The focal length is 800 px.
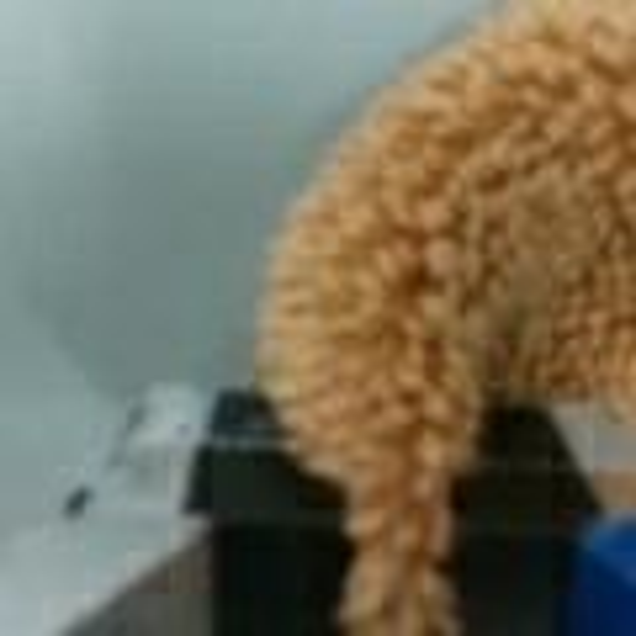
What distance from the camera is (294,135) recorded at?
61 millimetres

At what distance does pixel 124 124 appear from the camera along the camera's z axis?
0.198 feet

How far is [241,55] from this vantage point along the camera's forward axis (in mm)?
59

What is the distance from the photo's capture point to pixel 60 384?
0.067 meters

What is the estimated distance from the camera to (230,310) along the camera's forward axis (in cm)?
6.5

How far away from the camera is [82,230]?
63 mm

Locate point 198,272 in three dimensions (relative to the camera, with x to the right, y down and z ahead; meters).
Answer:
(-0.012, -0.006, 0.064)

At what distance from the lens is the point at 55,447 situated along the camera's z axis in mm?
69

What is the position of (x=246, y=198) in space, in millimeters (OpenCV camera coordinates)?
(-8, -11, 62)

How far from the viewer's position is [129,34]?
0.058 metres

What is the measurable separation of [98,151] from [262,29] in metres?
0.015

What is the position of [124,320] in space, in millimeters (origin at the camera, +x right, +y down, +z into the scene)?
(-18, -2, 65)

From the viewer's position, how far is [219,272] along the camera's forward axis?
0.210ft

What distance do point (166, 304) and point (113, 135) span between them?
1.4 cm
